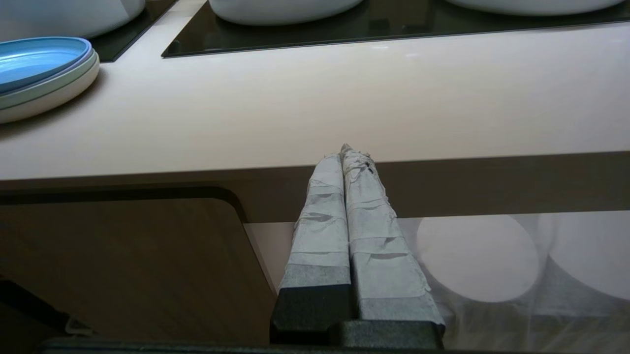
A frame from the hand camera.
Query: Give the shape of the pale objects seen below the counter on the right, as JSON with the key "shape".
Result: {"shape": "round"}
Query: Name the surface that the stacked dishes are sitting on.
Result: A pale, smooth countertop.
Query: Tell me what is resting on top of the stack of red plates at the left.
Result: Nothing; and the top plate is blue, not red.
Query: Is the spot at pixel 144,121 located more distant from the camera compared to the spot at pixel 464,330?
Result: No.
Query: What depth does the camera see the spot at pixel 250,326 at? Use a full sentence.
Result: The distance between the lens and the spot at pixel 250,326 is 568 millimetres.
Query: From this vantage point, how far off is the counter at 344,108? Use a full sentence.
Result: The counter at 344,108 is at a depth of 357 millimetres.
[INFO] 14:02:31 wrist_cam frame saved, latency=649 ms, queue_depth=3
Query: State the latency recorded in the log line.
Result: 649 ms
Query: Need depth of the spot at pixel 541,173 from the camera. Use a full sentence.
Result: The depth at the spot at pixel 541,173 is 298 millimetres.
